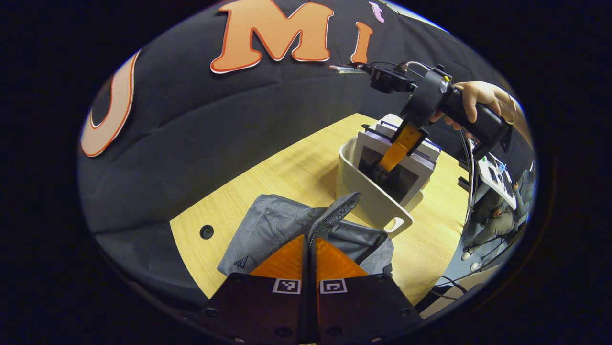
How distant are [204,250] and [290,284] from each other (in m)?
0.461

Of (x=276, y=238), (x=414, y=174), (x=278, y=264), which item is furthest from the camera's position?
(x=276, y=238)

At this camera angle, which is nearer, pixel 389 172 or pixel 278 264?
pixel 278 264

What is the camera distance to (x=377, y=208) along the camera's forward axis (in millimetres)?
322

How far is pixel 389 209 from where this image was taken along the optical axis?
289 millimetres

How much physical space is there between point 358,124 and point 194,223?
924 millimetres

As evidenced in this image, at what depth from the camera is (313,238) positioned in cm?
13.2

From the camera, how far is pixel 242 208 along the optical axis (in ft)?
1.481

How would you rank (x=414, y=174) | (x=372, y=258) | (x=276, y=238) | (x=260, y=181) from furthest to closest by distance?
(x=260, y=181) → (x=276, y=238) → (x=372, y=258) → (x=414, y=174)

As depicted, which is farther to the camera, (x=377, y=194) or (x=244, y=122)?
(x=244, y=122)

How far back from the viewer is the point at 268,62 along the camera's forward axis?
0.921 ft

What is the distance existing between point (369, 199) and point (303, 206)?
0.176 meters

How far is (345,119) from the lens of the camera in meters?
0.802

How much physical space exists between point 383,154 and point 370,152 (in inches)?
1.30

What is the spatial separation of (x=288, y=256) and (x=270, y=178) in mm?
452

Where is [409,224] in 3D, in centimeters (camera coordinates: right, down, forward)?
(22.5, 12.1, 25.8)

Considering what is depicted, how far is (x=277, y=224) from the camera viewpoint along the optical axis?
1.211 ft

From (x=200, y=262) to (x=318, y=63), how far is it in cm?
81.2

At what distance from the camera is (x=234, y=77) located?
0.263 meters

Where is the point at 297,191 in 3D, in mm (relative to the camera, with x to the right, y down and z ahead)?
(-28, 60, 490)

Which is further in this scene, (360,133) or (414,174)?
(360,133)

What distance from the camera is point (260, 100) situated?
37.2 cm

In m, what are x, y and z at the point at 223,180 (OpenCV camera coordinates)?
(-0.298, 0.024, 0.498)
